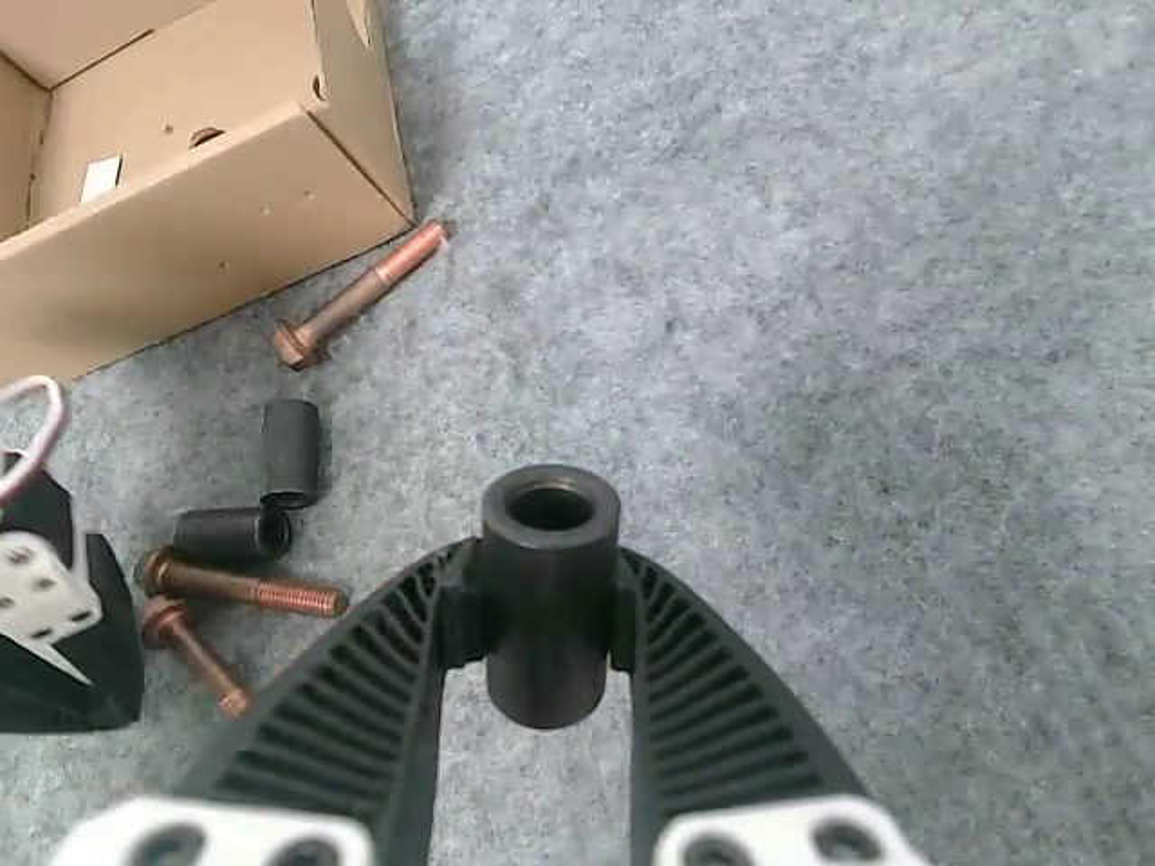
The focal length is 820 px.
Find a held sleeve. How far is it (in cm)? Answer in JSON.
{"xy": [547, 625], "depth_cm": 11.5}
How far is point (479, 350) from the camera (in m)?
0.28
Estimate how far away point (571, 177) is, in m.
0.29
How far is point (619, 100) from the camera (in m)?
0.30
